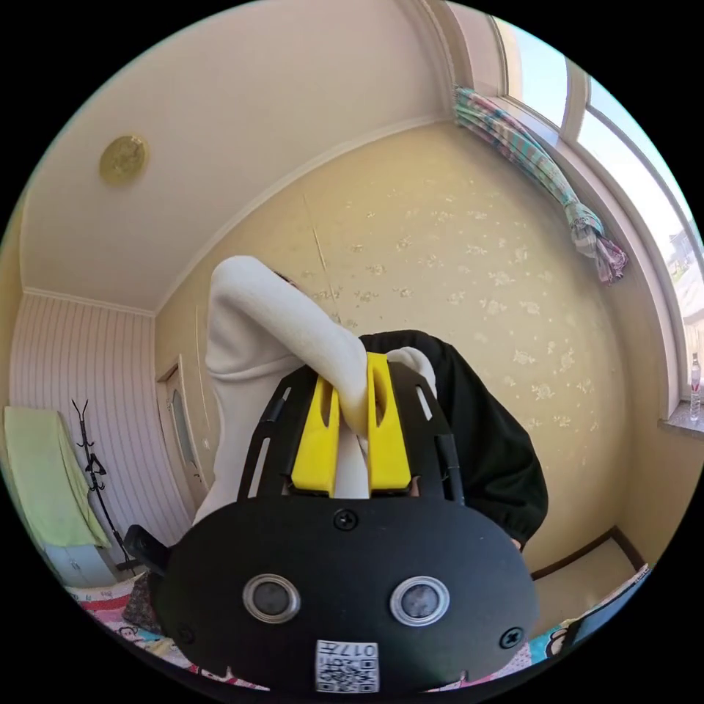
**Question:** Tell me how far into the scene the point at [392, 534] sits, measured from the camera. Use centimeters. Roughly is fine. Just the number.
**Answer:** 4

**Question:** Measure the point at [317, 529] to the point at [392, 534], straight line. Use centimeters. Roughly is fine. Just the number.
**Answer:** 2

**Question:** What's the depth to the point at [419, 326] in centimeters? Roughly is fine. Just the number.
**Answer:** 91

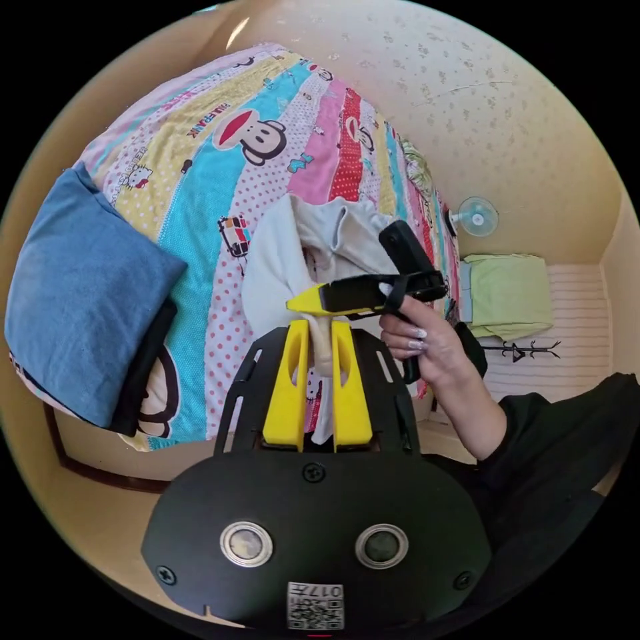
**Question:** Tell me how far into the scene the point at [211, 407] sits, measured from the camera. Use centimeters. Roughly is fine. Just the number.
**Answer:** 24

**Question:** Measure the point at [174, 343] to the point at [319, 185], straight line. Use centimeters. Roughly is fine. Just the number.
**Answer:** 45

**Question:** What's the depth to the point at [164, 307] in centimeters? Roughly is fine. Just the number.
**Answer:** 20

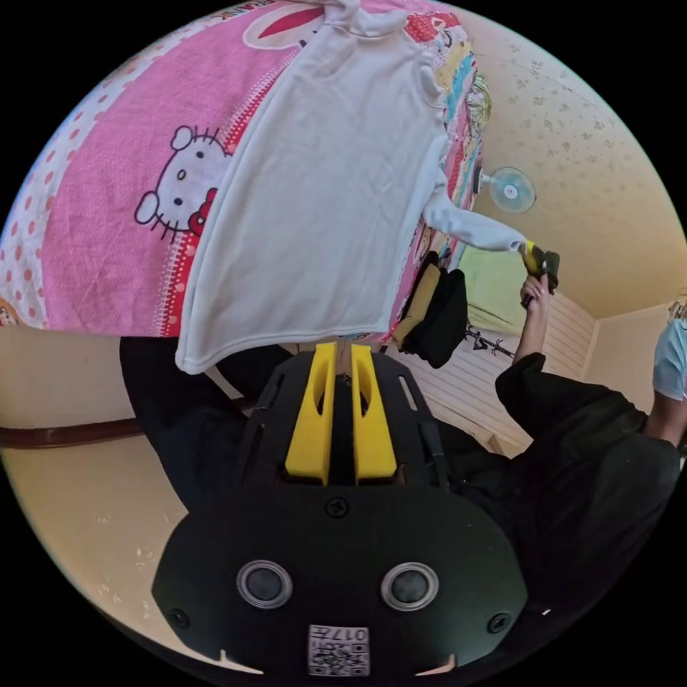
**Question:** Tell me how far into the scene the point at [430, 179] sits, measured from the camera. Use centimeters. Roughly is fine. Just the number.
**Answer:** 34

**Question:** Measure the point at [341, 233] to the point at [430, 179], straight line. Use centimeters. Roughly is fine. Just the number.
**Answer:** 32

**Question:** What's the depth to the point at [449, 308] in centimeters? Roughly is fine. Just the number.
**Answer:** 66

